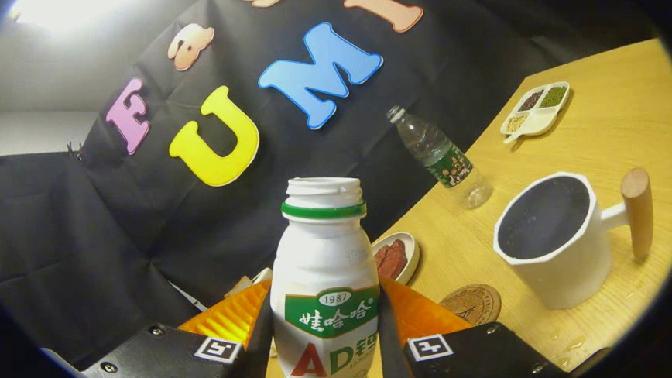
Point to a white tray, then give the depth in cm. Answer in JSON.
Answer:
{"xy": [536, 109], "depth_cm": 35.2}

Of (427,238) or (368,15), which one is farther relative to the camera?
(368,15)

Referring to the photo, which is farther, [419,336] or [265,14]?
[265,14]

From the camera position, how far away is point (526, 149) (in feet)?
1.051

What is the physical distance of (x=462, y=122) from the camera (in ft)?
2.281

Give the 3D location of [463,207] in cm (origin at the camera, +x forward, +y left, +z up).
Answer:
(36.8, -20.2, -3.6)

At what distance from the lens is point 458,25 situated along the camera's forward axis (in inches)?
25.11

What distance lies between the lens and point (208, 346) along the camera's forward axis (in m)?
0.061

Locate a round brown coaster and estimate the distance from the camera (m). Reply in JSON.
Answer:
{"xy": [471, 304], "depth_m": 0.177}

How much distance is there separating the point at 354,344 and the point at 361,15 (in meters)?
0.955

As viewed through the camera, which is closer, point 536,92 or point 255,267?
point 536,92

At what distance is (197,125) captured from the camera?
74.3 cm

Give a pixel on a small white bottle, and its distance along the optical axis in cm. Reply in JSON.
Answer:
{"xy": [326, 292], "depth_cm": 9.5}

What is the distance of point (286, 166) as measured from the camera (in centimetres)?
73.4

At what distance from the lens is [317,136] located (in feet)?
2.374

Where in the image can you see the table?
(608, 129)

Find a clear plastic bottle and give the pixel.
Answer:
[438,156]

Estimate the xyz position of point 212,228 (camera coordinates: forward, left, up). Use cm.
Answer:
(76.0, 40.5, -15.5)

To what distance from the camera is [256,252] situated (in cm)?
75.3

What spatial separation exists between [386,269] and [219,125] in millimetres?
702

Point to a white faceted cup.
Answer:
[558,245]

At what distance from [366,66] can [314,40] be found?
0.204 metres

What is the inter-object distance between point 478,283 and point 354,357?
0.509ft
